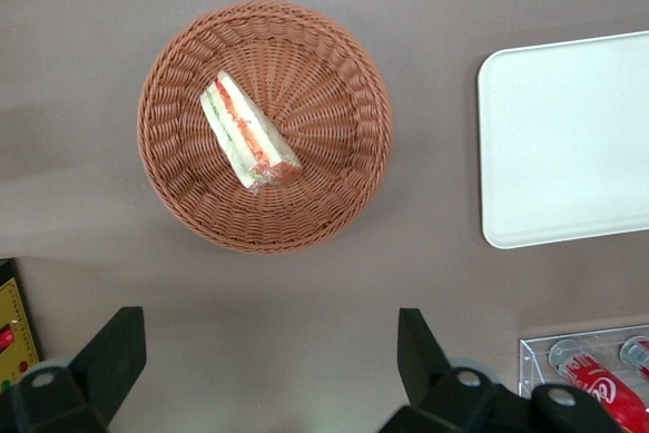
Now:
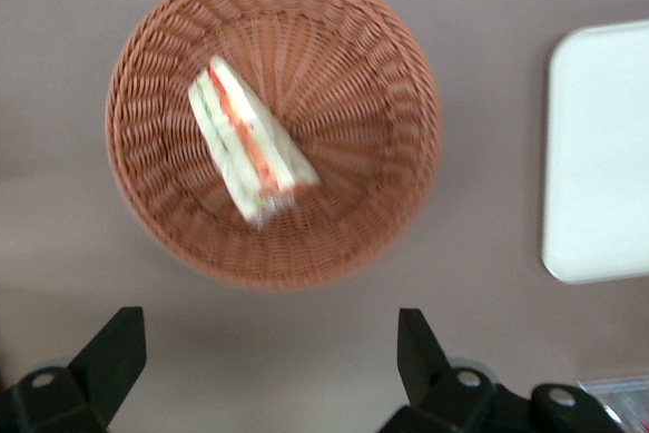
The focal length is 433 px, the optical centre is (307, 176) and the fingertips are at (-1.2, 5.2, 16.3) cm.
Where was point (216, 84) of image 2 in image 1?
[222, 91]
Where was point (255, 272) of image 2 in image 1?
[252, 239]
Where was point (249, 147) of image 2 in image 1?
[248, 136]
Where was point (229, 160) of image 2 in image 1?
[233, 146]
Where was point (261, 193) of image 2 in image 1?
[257, 169]
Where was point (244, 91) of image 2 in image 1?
[243, 96]
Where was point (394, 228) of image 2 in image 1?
[360, 203]
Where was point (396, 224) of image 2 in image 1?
[362, 200]
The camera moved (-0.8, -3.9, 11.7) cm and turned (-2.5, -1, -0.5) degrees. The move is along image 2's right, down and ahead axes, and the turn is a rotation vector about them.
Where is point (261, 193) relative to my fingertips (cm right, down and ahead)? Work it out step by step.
Same point in image 1: (257, 169)
Lens distortion: small
Without the rotation = (257, 169) rotated by (2.5, 1, 0.5) degrees = (265, 150)
Disparity in y = 150 - 193 = -43 px
Pixels from centre = 150 - 176 = -26 px
Depth = (focal length · move down - pixels from centre · move ahead) / disparity = (433 · (-3.9) - (-26) · 11.7) / (-43) = (-1688.7 - (-304.2)) / (-43) = -1384.5 / (-43) = 32.2 cm
Right of the camera = (x - centre x) · depth / focal length = (261 - 307) · 32.2 / 433 = -3.4 cm
Down from the camera = (y - centre y) · depth / focal length = (193 - 176) · 32.2 / 433 = 1.3 cm
Offset = (right, down, depth) - fingertips = (-3.4, 1.3, 32.2) - (-1.2, 5.2, 16.3) = (-2.2, -3.9, 15.9) cm
Between the fingers? no
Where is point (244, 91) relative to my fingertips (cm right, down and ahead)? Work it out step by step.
Same point in image 1: (243, 96)
Lens distortion: small
Without the rotation = (243, 96) rotated by (2.5, 1, 0.5) degrees = (251, 76)
Disparity in y = 76 - 91 = -15 px
Pixels from centre = 76 - 176 = -100 px
Depth = (focal length · move down - pixels from centre · move ahead) / disparity = (433 · (-3.9) - (-100) · 11.7) / (-15) = (-1688.7 - (-1170)) / (-15) = -518.7 / (-15) = 34.6 cm
Right of the camera = (x - centre x) · depth / focal length = (244 - 307) · 34.6 / 433 = -5.0 cm
Down from the camera = (y - centre y) · depth / focal length = (91 - 176) · 34.6 / 433 = -6.8 cm
Offset = (right, down, depth) - fingertips = (-5.0, -6.8, 34.6) - (-1.2, 5.2, 16.3) = (-3.8, -12.0, 18.3) cm
Between the fingers? no
